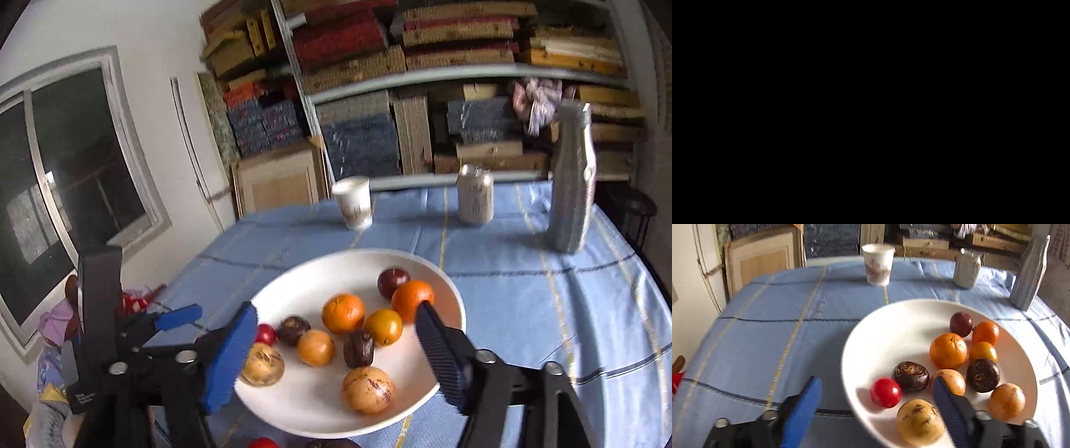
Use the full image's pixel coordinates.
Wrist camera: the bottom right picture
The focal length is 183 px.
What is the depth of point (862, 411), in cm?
14.9
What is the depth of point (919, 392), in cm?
19.2
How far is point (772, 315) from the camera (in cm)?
31.5
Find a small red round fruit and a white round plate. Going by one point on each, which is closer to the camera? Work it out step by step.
Small red round fruit: pixel (885, 392), depth ≈ 16.6 cm
White round plate: pixel (879, 330), depth ≈ 25.3 cm
Comparison: 16.6 < 25.3
Closer: small red round fruit
